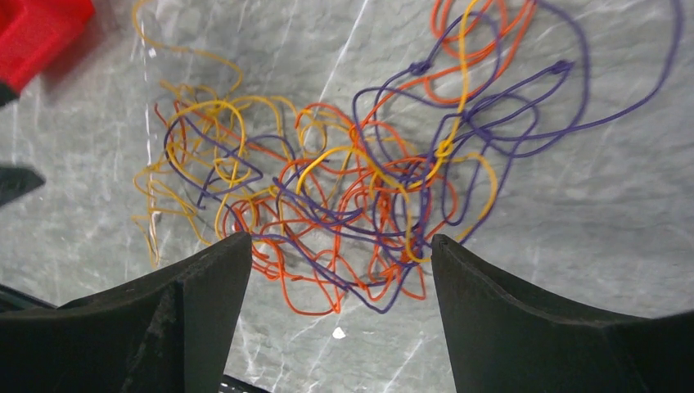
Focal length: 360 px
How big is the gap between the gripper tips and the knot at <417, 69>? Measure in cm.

10.7 cm

